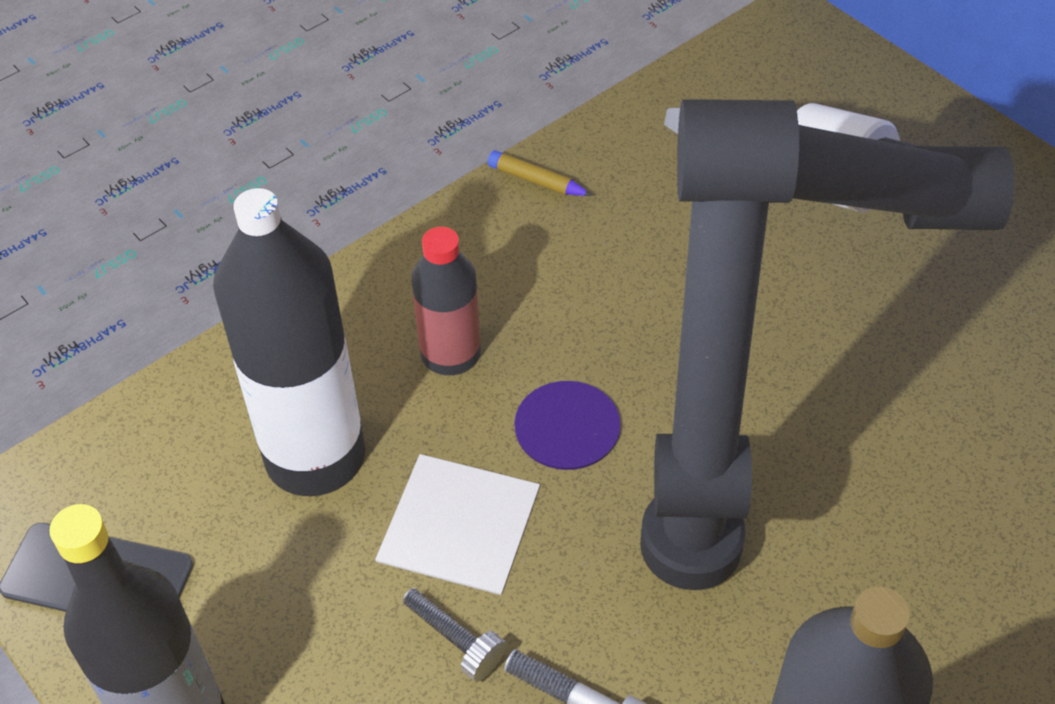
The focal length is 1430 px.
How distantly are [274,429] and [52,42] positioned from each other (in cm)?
162.7

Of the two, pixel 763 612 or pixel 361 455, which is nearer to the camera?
pixel 763 612

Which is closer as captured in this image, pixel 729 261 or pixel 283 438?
pixel 729 261

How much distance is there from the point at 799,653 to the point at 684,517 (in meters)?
0.257

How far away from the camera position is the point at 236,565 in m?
1.173

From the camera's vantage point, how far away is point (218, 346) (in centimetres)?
131.4

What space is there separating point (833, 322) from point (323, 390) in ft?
1.615

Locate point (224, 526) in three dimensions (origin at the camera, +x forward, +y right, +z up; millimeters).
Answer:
(1196, -253, -146)

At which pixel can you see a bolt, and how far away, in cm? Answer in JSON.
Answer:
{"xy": [556, 682], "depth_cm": 107.8}

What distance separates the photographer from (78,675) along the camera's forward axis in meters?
1.115

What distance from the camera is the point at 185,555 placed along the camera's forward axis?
46.09 inches

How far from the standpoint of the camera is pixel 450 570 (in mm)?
1165

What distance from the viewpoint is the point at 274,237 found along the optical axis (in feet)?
3.296

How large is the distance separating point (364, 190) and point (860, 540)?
1288 mm

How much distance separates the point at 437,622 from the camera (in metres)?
1.113

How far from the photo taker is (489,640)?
1089 millimetres

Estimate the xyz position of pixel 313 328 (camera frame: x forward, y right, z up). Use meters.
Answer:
(1.053, -0.157, 0.017)

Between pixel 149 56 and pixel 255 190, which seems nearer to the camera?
pixel 255 190
